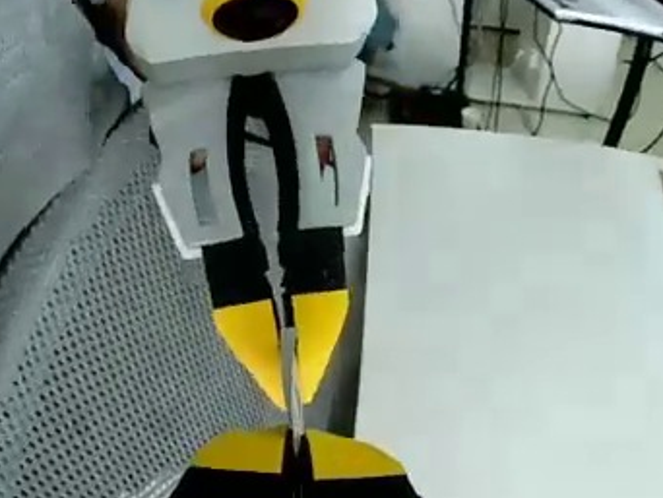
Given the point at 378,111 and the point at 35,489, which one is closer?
the point at 35,489

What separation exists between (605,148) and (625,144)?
1.758m

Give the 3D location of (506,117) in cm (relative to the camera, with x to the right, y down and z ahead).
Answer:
(82.6, -60.5, 172.0)

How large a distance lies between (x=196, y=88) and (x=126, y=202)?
0.062 m

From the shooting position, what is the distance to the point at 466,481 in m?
0.192

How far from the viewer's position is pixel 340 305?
0.475ft

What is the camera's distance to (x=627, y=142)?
64.69 inches

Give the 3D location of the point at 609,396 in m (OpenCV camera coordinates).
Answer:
(0.187, 0.098, 0.214)

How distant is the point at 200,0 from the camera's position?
3.27 inches

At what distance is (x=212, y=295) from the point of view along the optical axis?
0.134 metres

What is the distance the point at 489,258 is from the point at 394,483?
0.244 m

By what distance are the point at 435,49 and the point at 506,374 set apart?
62.81 inches

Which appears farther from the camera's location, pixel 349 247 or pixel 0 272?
pixel 349 247

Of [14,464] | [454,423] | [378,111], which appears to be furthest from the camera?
[378,111]

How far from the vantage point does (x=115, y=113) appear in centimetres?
15.8

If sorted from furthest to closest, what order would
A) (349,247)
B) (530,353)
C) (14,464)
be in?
(349,247) → (530,353) → (14,464)

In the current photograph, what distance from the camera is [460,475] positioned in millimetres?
195

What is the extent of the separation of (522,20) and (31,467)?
2199 millimetres

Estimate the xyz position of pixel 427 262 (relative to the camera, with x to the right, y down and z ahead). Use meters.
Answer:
(0.070, 0.010, 0.292)

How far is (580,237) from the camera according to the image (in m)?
0.302

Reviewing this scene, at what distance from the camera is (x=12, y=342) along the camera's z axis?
0.103 m

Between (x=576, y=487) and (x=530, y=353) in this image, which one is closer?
(x=576, y=487)

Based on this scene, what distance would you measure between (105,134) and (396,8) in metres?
1.588
